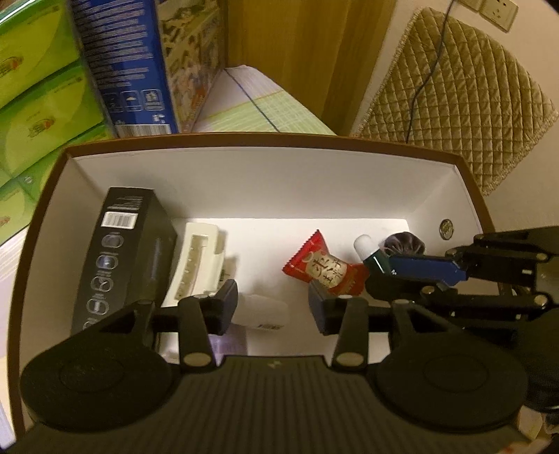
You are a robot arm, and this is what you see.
The white plastic holder at column 199, row 262 — depth?
A: 45.8 cm
B: 207.9 cm
C: 21.5 cm
D: 97.5 cm
=> C
depth of the red candy wrapper at column 321, row 269
A: 22.2 cm
B: 41.9 cm
=> A
i need the depth for the round badge at column 445, row 229
A: 11.7 cm
B: 64.7 cm
C: 20.7 cm
D: 36.6 cm
=> C
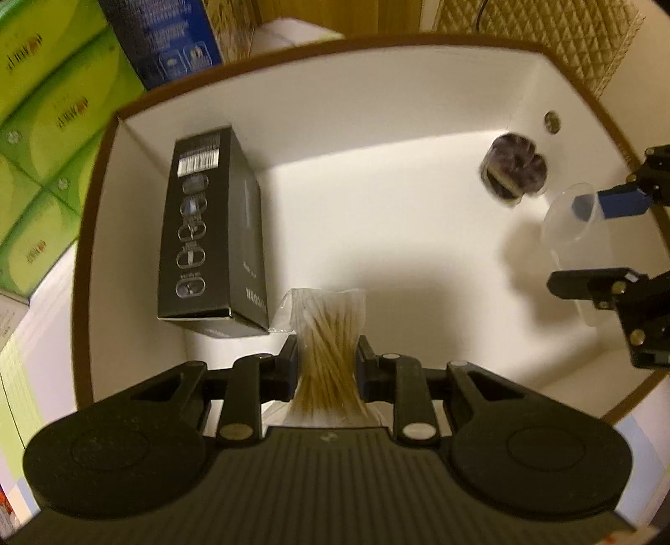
The white cardboard box at column 377, row 84 — depth?
A: 81.6 cm
B: 166.5 cm
C: 40.0 cm
D: 19.6 cm
=> D
depth of the black carton at column 210, row 235
A: 7.4 cm
B: 15.6 cm
C: 33.0 cm
=> B
i need the depth for pixel column 192, row 96
A: 4.6 cm
B: 17.0 cm
C: 8.9 cm
D: 32.7 cm
=> B
